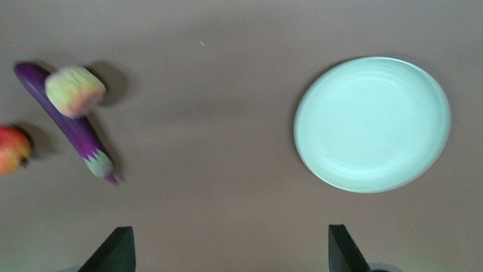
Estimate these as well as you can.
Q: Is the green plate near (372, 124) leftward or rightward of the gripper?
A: right
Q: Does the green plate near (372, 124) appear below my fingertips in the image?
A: no
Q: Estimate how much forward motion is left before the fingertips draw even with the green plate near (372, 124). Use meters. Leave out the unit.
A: 0.35
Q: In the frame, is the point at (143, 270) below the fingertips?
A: yes
